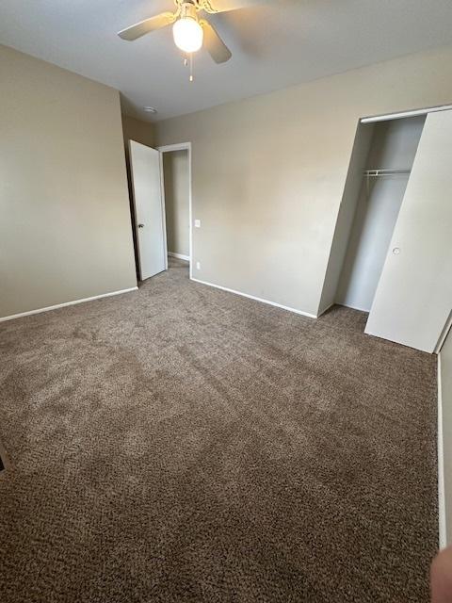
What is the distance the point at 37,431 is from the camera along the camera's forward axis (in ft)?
4.65

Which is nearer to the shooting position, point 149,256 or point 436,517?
point 436,517

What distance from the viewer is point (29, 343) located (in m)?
2.23

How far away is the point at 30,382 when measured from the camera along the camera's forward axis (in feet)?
5.82

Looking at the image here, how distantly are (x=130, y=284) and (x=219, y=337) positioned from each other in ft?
6.46

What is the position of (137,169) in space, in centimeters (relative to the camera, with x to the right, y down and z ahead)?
(-135, -201, 349)

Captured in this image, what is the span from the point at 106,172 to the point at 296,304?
308 centimetres

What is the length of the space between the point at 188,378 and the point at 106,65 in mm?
3192

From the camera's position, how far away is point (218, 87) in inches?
104

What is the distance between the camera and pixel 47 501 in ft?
3.61

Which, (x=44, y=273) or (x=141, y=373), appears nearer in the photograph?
(x=141, y=373)

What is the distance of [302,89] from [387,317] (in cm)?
264

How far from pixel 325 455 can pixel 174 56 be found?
3.44 m

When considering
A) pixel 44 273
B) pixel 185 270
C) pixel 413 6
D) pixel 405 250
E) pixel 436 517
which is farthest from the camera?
pixel 185 270

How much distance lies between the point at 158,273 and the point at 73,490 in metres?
3.67

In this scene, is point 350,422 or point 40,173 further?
point 40,173

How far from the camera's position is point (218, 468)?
1.28m

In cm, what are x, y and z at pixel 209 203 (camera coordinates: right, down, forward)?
(-26, -155, 362)

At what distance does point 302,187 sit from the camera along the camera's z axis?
2740 mm

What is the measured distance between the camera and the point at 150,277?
4242mm

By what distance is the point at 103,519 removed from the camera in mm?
1048

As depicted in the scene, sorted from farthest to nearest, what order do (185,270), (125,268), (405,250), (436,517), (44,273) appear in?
(185,270) > (125,268) > (44,273) > (405,250) > (436,517)

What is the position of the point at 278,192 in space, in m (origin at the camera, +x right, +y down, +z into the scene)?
(0.67, -1.40, 2.94)
